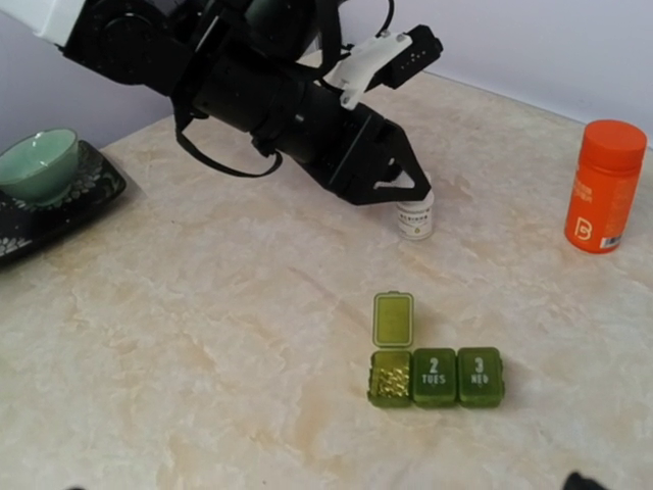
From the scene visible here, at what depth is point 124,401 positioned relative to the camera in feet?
1.232

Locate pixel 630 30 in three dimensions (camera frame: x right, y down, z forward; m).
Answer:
(0.353, -0.246, 0.518)

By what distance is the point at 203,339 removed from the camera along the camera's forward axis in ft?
1.365

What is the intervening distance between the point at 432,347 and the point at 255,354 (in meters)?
0.135

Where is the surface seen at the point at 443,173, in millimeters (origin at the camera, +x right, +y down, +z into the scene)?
(131, -78, 550)

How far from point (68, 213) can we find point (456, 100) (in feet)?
1.690

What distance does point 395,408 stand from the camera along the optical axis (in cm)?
34.5

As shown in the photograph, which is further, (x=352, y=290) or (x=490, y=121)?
(x=490, y=121)

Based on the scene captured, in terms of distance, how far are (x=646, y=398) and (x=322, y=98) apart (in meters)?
0.311

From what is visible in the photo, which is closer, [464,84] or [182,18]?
[182,18]

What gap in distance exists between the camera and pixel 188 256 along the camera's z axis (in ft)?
1.639

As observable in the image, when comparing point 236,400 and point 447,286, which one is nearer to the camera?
point 236,400

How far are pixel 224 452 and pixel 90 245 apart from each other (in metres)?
0.306

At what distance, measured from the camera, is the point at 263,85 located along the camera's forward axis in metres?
0.336

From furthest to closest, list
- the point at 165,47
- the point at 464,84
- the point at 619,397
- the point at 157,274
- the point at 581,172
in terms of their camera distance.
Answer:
1. the point at 464,84
2. the point at 157,274
3. the point at 581,172
4. the point at 619,397
5. the point at 165,47

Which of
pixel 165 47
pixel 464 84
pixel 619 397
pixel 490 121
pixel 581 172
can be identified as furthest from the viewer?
pixel 464 84

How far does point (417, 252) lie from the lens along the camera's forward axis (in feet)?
1.513

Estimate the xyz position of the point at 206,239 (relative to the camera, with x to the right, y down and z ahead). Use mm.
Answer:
(-115, -6, 516)

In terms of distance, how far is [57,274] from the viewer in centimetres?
50.6

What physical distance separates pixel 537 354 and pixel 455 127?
34.6cm

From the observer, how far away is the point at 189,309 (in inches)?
17.48

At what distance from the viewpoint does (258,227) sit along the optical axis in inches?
20.45

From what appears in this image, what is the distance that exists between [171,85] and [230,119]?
0.160ft
